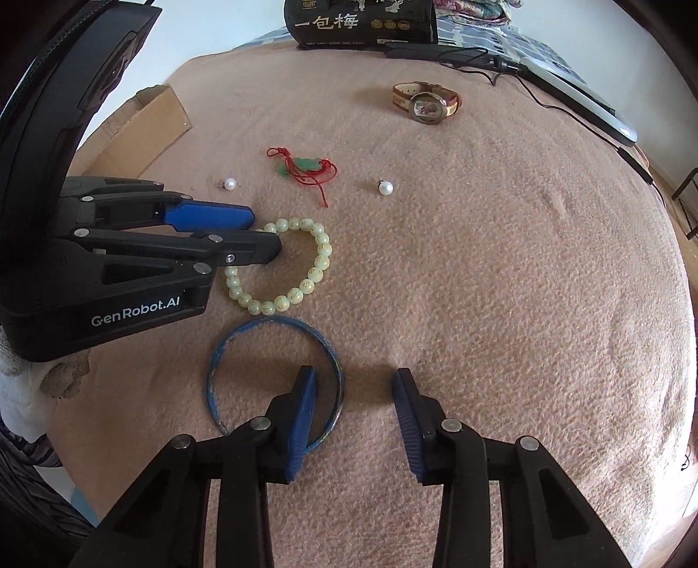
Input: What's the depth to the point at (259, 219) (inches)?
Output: Approximately 6.1 in.
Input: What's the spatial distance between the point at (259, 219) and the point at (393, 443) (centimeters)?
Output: approx 14.5 cm
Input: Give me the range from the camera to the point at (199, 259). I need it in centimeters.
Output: 9.3 cm from the camera.
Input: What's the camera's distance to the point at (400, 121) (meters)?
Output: It's 0.183 m away.
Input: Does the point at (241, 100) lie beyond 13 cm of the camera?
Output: yes
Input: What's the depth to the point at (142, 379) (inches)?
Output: About 4.9 in.
